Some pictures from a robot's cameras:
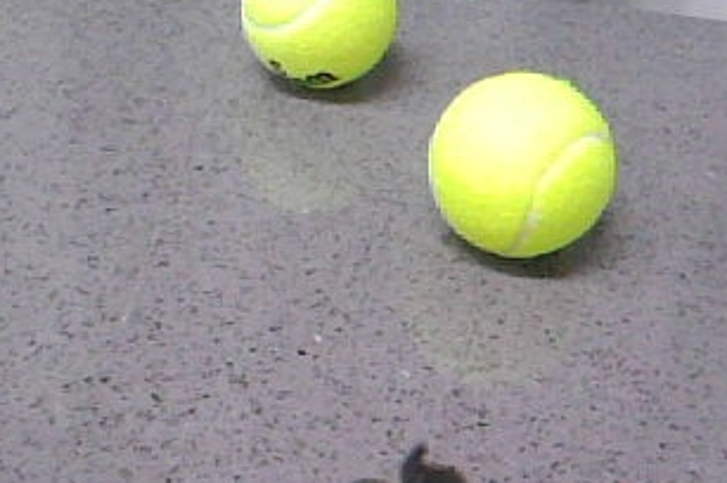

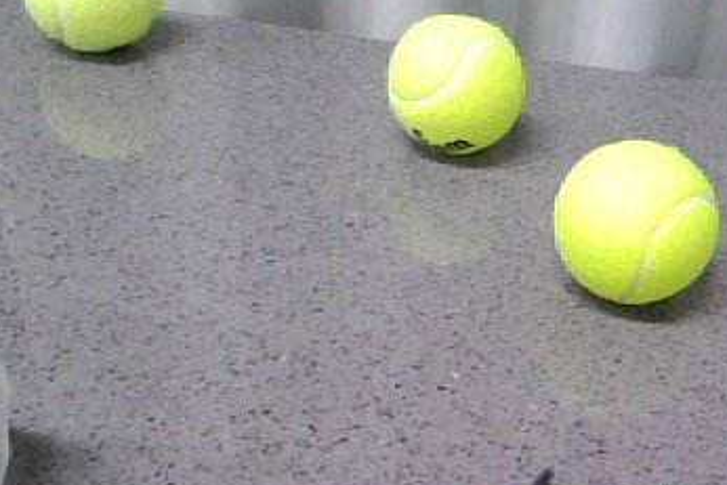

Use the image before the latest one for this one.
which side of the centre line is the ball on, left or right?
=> right
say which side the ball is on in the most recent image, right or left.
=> right
